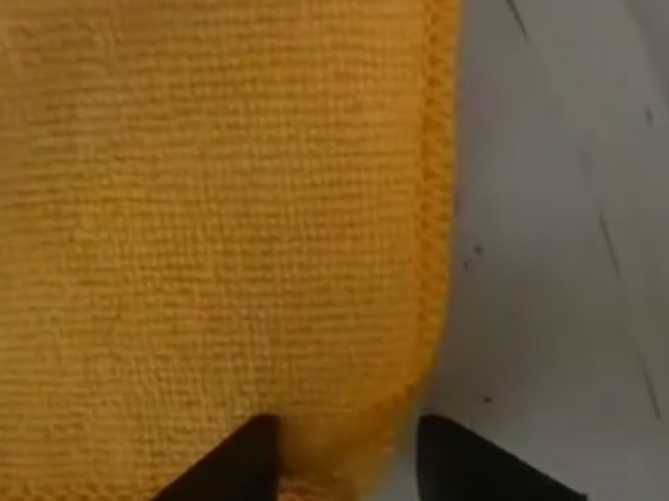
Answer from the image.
In the wrist camera image, what side-to-side and up-down translation aligns the tool tip with the fabric at (42, 183), in centimeters? Leave out the unit. Use signs: + is right and down. [-4.8, -4.2]
